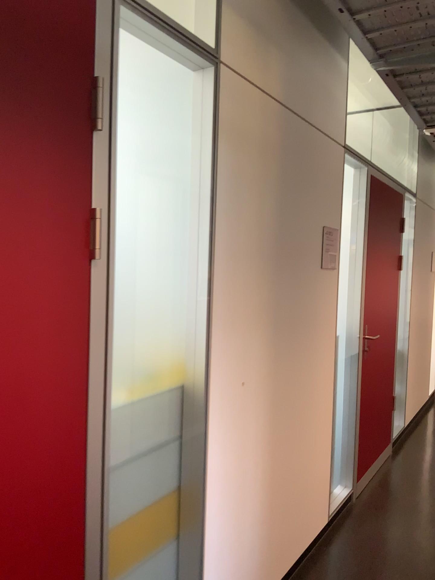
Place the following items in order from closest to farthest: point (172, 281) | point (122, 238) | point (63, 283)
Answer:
point (63, 283) → point (122, 238) → point (172, 281)

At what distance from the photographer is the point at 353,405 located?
10.4 ft

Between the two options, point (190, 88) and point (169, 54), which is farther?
point (190, 88)

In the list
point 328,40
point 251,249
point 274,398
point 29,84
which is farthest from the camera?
point 328,40

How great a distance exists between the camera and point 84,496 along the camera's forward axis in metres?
1.18

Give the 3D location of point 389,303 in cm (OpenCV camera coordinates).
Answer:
(130, 12, 368)

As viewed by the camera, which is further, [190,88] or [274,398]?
[274,398]

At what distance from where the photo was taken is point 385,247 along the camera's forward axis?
145 inches

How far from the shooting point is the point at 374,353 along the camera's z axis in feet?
11.1

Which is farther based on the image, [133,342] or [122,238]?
[133,342]

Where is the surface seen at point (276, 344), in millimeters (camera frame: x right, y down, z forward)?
(246, 238, 2053)

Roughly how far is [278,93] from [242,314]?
0.91 meters

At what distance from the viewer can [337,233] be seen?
2.68 meters

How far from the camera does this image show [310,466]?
250 cm

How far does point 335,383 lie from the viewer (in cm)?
279

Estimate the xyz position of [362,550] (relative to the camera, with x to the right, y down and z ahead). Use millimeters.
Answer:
(765, 1393, 2568)

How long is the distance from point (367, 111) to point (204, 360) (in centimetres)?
377

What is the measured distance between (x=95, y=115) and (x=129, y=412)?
839mm

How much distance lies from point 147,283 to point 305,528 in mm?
1739

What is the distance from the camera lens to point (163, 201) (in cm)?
153

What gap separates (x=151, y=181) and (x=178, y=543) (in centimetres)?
122

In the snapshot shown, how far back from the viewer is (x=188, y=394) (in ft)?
5.38

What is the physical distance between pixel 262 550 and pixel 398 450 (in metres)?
2.29
